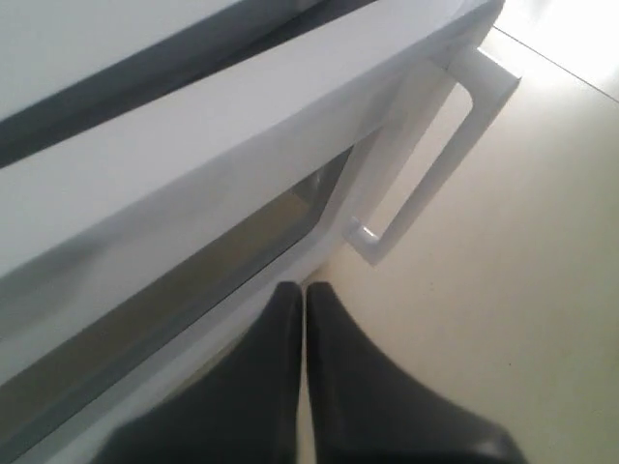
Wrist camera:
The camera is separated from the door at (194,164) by 10.5 centimeters.
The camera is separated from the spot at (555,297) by 45.4 centimeters.
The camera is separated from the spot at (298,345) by 9.2 centimeters.
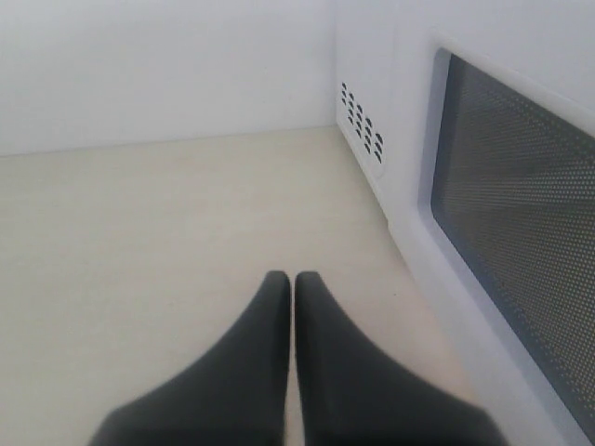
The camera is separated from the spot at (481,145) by 26.7 centimeters.
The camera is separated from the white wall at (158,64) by 58.2 centimeters.
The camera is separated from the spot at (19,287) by 41.8 centimeters.
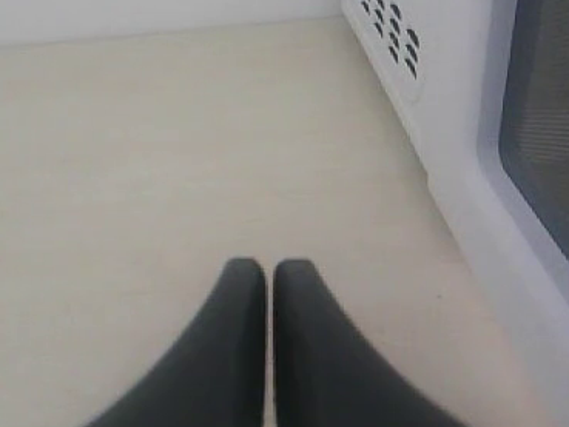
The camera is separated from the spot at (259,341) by 9.1 centimeters.
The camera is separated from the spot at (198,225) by 44.5 centimeters.
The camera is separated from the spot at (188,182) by 48.0 centimeters.
